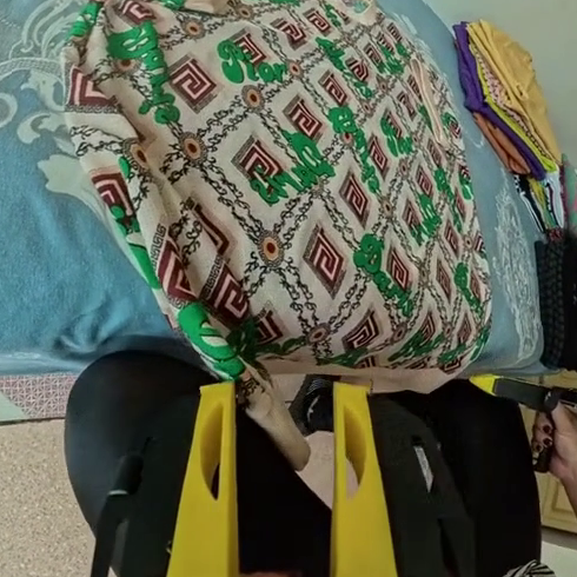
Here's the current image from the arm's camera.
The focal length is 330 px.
Prompt: When you look at this photo, can you tell me which of the two, pixel (196, 244) or pixel (257, 124), is positioned farther away from the camera that took it?
A) pixel (257, 124) B) pixel (196, 244)
Response: A

Prompt: When you look at this photo, can you tell me which of the two, pixel (549, 294) or pixel (512, 297), is positioned farther away from the camera that took it?
A) pixel (512, 297) B) pixel (549, 294)
Response: B

Prompt: When you look at this photo, can you tell me which of the two, pixel (353, 240) or pixel (453, 370), is positioned farther away from the camera that took it?
A) pixel (353, 240) B) pixel (453, 370)
Response: B

Prompt: What's the depth of pixel (465, 196) in this frame?
A) 537 millimetres B) 762 millimetres
Response: A

